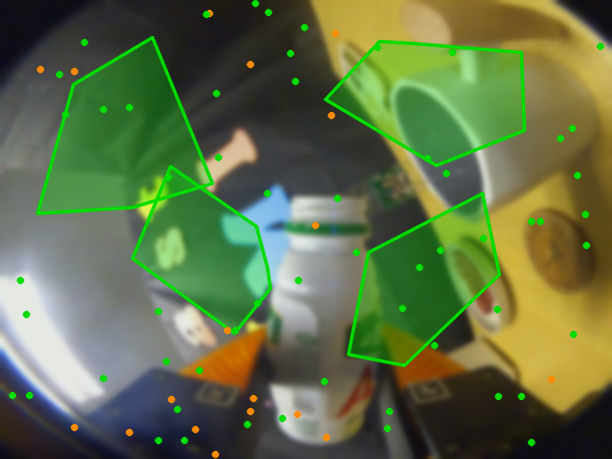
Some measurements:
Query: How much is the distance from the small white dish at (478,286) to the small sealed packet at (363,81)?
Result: 455 mm.
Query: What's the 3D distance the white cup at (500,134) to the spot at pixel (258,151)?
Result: 919 mm.
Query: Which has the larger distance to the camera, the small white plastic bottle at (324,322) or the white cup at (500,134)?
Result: The small white plastic bottle.
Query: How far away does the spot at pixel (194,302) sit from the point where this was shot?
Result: 976 mm.
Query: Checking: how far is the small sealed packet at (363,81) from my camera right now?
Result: 372 mm.
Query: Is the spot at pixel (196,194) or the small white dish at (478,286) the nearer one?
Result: The small white dish at (478,286).
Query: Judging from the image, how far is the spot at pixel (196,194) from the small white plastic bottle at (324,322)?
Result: 1028 mm.
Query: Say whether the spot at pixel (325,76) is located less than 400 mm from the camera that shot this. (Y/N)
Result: N.
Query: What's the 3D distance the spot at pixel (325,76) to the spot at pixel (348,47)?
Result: 572 mm.
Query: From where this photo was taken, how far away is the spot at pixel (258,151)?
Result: 885 mm.
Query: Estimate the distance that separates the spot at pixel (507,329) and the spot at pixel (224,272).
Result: 915 mm.
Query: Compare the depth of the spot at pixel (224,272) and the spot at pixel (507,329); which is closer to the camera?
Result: The spot at pixel (507,329).
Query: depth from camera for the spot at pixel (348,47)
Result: 318 mm.
